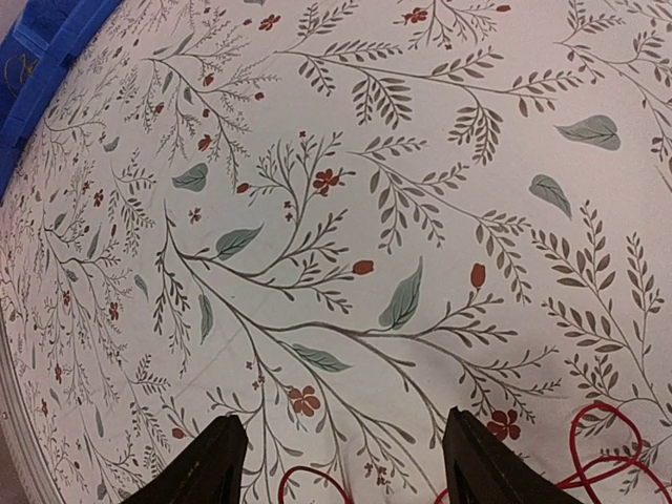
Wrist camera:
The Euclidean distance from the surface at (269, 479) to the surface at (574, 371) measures 15.3 centimetres.
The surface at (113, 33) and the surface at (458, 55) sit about 43.3 centimetres from each other.
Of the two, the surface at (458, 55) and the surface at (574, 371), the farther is the surface at (458, 55).
